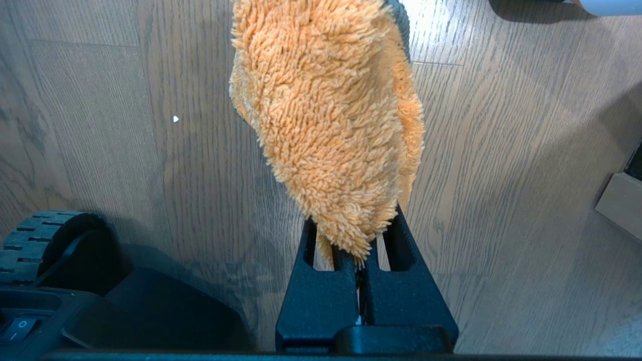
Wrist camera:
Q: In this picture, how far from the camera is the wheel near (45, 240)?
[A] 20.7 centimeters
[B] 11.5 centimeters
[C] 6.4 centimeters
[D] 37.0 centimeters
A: D
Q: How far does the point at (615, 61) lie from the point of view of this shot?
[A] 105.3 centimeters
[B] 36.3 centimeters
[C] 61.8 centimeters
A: B
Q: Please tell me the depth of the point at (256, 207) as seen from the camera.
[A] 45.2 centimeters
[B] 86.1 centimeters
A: A
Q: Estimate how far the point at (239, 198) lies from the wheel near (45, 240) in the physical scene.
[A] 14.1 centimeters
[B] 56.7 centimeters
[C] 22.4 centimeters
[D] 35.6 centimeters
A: C
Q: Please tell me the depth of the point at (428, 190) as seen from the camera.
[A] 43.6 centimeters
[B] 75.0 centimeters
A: A
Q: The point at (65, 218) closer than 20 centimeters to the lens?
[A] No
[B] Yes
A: A
